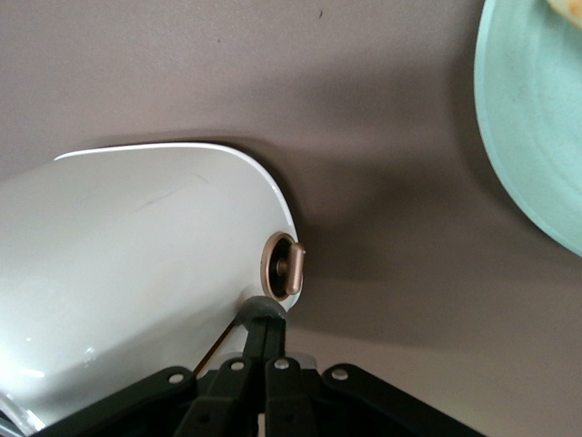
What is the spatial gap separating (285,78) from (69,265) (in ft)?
0.45

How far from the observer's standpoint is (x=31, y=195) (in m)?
0.17

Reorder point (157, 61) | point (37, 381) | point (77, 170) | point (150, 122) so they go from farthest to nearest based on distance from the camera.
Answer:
point (150, 122) → point (157, 61) → point (77, 170) → point (37, 381)

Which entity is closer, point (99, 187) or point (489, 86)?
point (489, 86)

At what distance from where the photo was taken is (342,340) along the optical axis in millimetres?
275

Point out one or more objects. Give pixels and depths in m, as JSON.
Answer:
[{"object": "pale green plate", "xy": [528, 137], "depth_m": 0.148}, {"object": "round bronze dial", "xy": [283, 266], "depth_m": 0.202}]

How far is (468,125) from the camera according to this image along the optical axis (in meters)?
0.17

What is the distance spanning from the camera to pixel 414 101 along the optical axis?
0.17 meters

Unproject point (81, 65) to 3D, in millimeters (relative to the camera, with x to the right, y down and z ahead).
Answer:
(-150, -108, 244)

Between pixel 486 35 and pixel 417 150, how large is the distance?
61 millimetres

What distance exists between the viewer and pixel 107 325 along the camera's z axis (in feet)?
0.40

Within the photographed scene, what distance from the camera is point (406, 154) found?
0.18 m

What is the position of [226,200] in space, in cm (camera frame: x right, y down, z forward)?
(-3.5, -1.0, 18.1)

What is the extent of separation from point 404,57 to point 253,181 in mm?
100

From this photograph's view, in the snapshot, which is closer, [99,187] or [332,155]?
[99,187]

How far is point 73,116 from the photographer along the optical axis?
0.27 meters

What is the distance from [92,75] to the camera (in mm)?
244

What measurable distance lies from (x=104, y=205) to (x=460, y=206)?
177 mm
